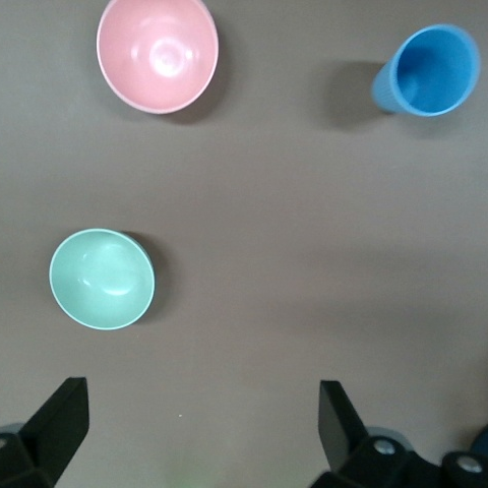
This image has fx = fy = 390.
how far left-right is the pink bowl at column 157, row 45 relative to the hand
(in centimetres) -> left 7.8 centimeters
To get the tool pointing straight at the blue cup at column 430, row 75, which way do I go and by how much? (in centimetres) -> right 24.0 centimeters, then up 22.1 centimeters
What's the tool-frame vertical offset between the gripper's line and the pink bowl at column 157, row 45? (in centimetres) -> up 26.3 centimeters
Could you estimate how far the pink bowl at column 157, row 45 is from the camera? (in centimetres) -> 47.0 centimeters
how far forward along the gripper's pointing direction is the blue cup at column 430, row 75 relative to the finger tips
(in centimetres) -> 31.0 centimeters
